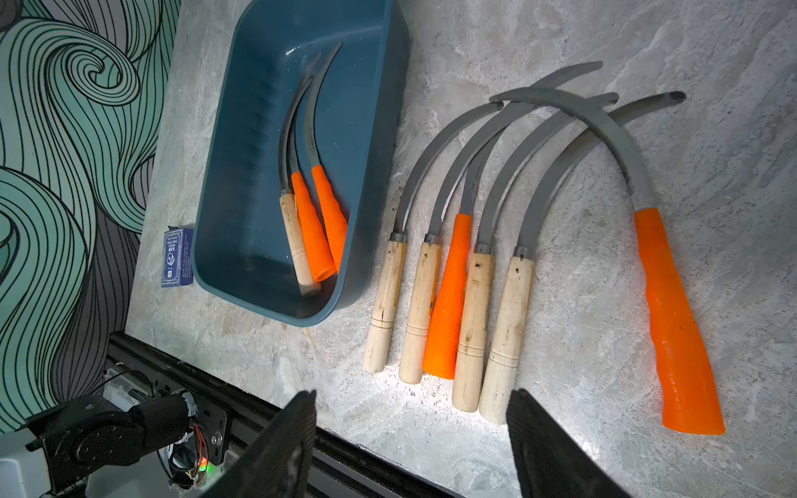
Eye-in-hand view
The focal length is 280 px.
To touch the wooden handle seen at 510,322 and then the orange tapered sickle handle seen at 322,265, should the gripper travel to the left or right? left
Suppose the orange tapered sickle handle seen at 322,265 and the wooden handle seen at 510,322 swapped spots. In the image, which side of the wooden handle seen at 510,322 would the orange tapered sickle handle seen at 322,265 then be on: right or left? right
